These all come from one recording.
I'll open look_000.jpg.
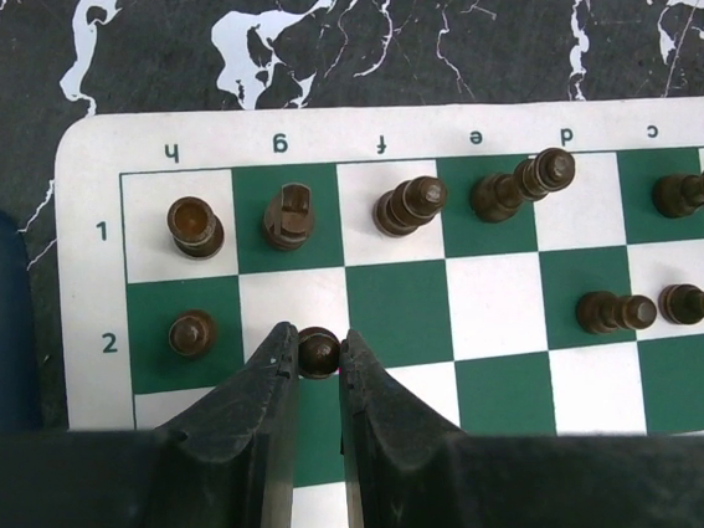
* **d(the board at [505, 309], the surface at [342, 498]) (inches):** 3
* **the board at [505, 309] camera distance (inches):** 8
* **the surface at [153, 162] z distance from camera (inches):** 7
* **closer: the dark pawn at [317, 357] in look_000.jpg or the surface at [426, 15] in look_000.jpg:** dark pawn at [317, 357] in look_000.jpg
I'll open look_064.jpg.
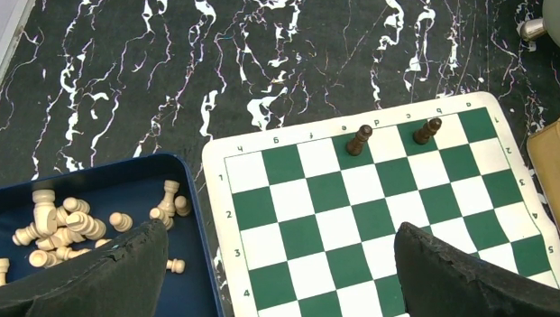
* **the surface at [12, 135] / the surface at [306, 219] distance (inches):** 11
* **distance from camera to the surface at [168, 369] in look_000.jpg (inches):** 7
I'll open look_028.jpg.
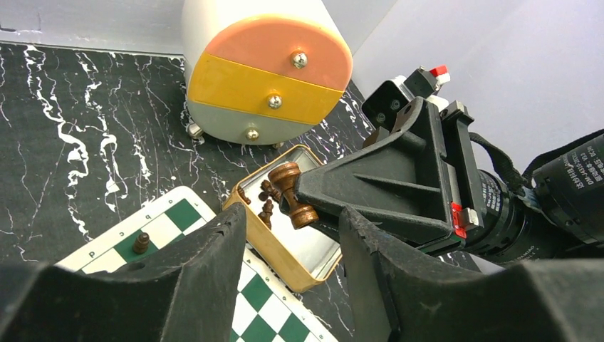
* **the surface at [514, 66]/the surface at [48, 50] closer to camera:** surface at [48, 50]
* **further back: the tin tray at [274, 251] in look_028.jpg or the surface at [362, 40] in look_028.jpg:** surface at [362, 40] in look_028.jpg
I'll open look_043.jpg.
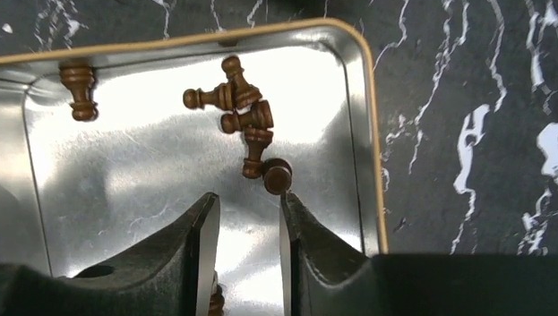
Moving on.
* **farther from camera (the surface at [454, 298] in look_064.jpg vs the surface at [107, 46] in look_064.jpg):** surface at [107, 46] in look_064.jpg
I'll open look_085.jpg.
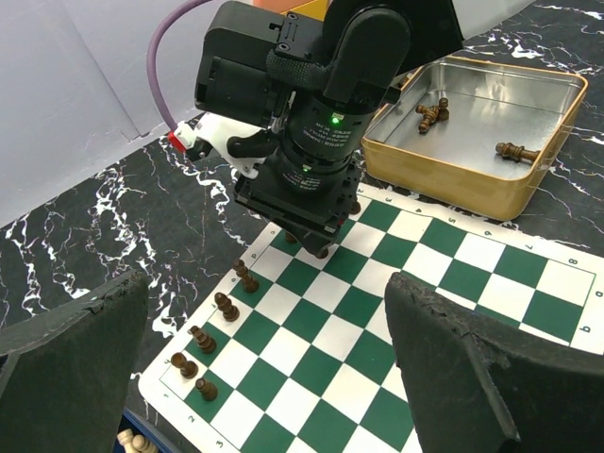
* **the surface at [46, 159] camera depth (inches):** 24
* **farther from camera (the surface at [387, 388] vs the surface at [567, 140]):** surface at [567, 140]
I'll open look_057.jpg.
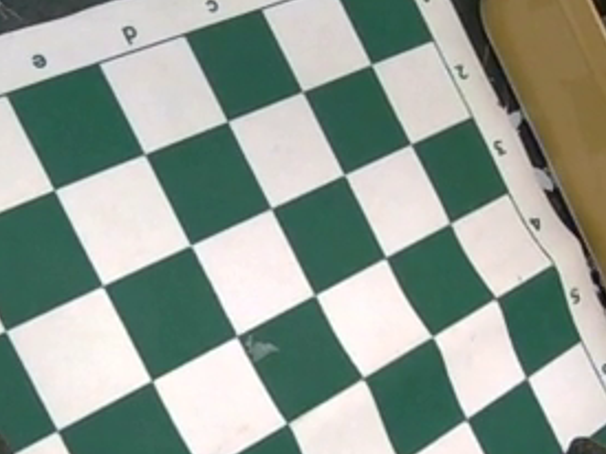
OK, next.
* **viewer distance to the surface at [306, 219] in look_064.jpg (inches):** 15
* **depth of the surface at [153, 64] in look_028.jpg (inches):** 22
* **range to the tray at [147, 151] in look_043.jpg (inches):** 9
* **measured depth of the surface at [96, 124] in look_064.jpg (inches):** 15
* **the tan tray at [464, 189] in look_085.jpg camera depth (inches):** 17
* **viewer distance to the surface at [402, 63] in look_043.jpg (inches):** 9
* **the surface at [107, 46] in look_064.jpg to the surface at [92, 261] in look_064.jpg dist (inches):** 15
